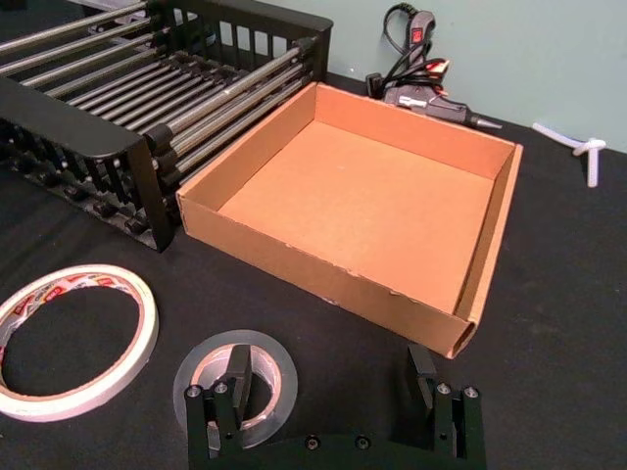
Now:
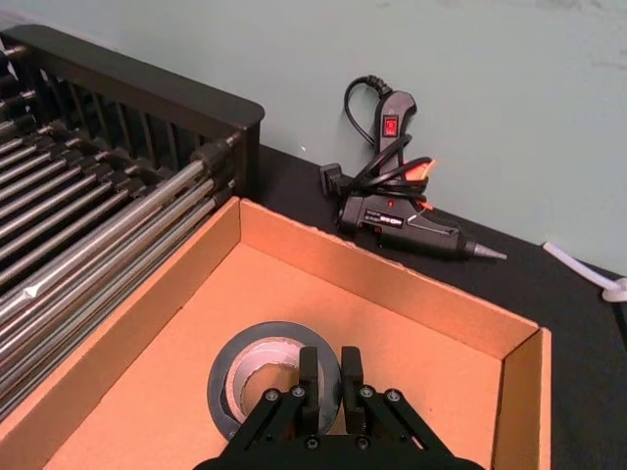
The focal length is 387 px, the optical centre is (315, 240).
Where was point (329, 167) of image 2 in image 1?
[372, 75]
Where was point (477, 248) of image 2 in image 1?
[479, 121]
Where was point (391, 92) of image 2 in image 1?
[417, 12]
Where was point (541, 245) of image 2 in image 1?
[530, 126]
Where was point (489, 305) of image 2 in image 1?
[482, 135]
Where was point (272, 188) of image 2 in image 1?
hidden
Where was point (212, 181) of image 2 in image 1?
[301, 65]
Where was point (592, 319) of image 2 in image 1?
[563, 166]
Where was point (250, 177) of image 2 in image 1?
[322, 74]
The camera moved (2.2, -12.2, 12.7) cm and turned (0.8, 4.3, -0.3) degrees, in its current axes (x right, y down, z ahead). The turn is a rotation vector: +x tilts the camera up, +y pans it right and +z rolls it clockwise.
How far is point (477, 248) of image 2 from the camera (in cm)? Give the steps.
In image 1: (479, 121)
Lens distortion: small
Without the rotation = (479, 121) rotated by (-0.8, -4.3, 0.3) degrees = (446, 131)
Shift in y = 131 - 248 = -117 px
Pixels from centre = 131 - 240 = -109 px
Depth = (focal length × move down - pixels from centre × move ahead) / shift = (387 × (-12.2) - (-109) × 12.7) / (-117) = (-4721.4 - (-1384.3)) / (-117) = -3337.1 / (-117) = 28.5 cm
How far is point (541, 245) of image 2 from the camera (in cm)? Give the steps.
In image 1: (530, 126)
Lens distortion: small
Without the rotation = (530, 126) rotated by (-0.8, -4.3, 0.3) degrees = (493, 137)
Shift in y = 137 - 245 = -108 px
Pixels from centre = 137 - 240 = -103 px
Depth = (focal length × move down - pixels from centre × move ahead) / shift = (387 × (-12.2) - (-103) × 12.7) / (-108) = (-4721.4 - (-1308.1)) / (-108) = -3413.3 / (-108) = 31.6 cm
